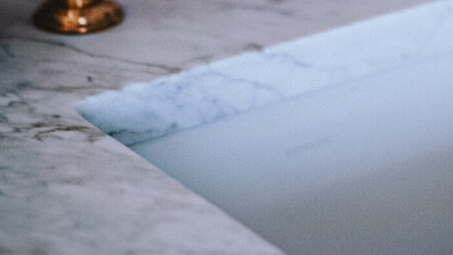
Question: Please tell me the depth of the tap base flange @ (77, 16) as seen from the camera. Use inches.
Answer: 50.4

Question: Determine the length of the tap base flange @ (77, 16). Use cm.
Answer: 5.2

